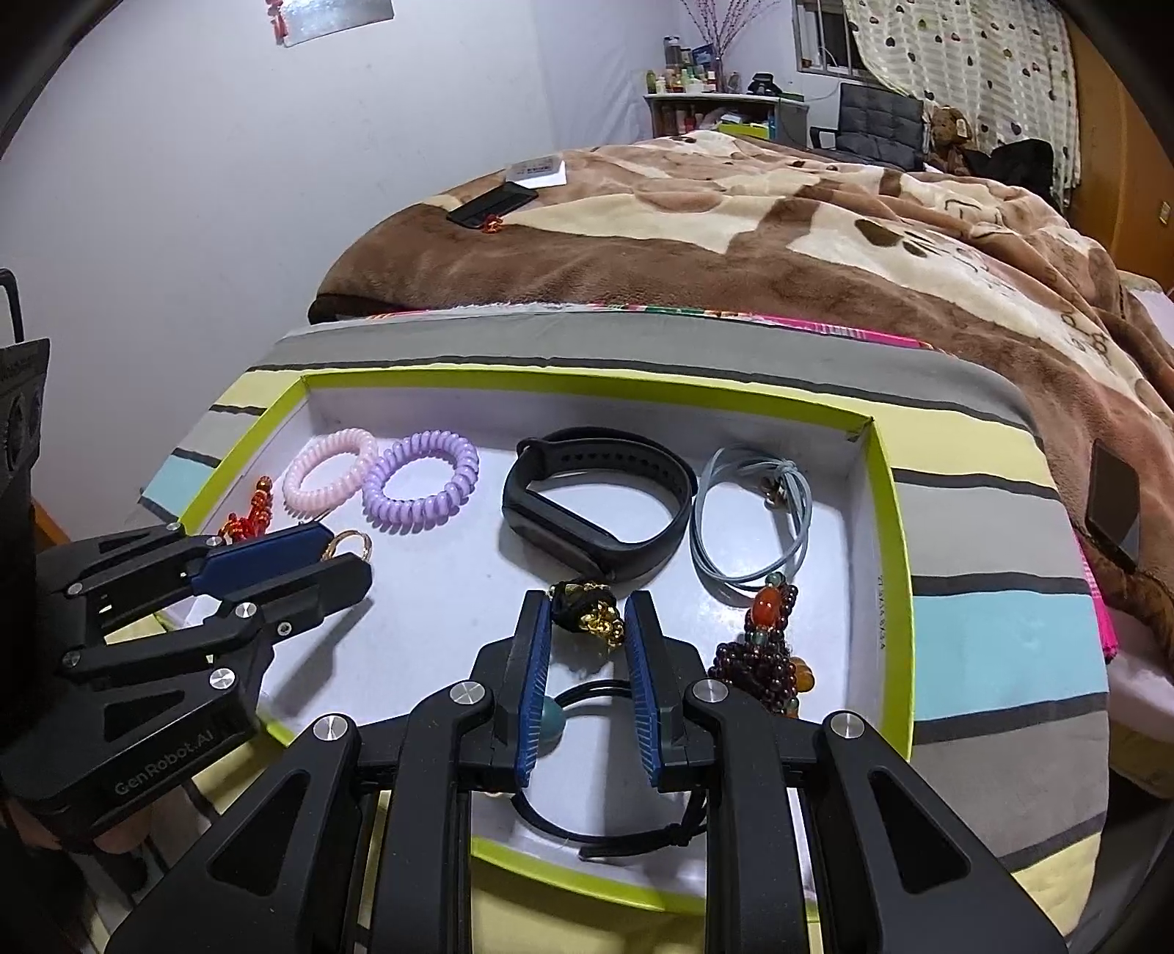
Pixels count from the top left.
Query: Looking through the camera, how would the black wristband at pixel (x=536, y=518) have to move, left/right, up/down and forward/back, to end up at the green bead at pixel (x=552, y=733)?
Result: 0.007 m to the right, 0.055 m down, 0.034 m back
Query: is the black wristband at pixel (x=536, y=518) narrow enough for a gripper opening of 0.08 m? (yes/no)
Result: yes
